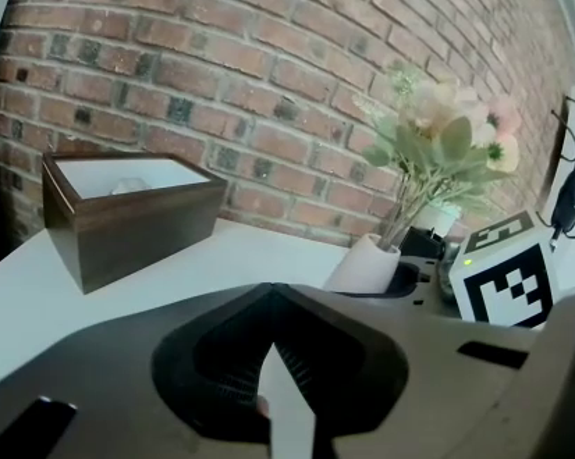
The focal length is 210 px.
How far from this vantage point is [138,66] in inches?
8.71

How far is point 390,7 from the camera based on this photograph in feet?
0.832

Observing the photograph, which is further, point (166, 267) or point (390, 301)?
point (166, 267)

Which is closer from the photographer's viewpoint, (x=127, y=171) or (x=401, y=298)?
(x=401, y=298)

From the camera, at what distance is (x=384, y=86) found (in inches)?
13.28

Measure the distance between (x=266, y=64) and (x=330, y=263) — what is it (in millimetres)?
371

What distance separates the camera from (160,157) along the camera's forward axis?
28.0 centimetres

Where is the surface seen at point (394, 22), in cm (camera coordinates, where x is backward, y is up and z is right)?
(-27.2, 39.4, 23.1)

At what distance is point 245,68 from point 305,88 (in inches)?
4.27

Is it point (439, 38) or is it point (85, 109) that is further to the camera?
point (439, 38)

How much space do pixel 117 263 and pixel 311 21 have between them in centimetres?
44.7

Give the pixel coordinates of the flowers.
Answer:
(444, 130)

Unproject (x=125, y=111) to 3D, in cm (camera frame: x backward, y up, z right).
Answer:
(-25.3, 18.5, -26.9)

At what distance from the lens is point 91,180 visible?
19.0 cm

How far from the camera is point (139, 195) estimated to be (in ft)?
0.530

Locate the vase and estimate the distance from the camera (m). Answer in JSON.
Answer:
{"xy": [365, 264], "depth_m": 0.185}

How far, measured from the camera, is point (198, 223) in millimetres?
270

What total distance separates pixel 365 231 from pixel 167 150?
1.496 feet

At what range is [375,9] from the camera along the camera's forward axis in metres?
0.252
